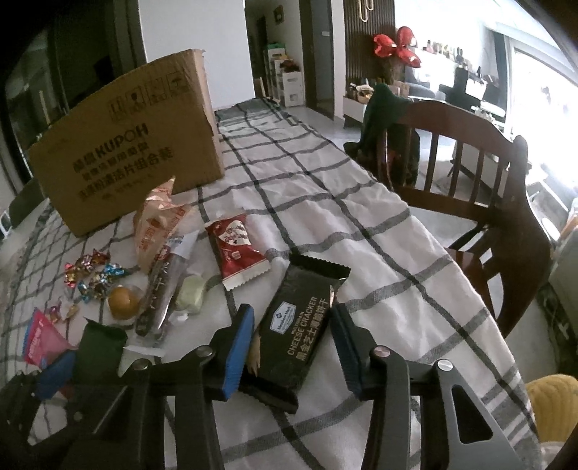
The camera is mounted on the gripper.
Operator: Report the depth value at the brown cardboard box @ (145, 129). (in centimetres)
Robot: 15.5 cm.
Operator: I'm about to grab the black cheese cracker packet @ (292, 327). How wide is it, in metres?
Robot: I'd put it at 0.033 m.
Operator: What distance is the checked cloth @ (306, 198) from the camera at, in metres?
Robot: 0.196 m or so.
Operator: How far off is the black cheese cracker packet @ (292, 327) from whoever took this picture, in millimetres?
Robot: Estimated at 115 mm.
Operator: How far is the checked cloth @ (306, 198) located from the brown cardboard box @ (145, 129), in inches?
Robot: approx 6.8 in
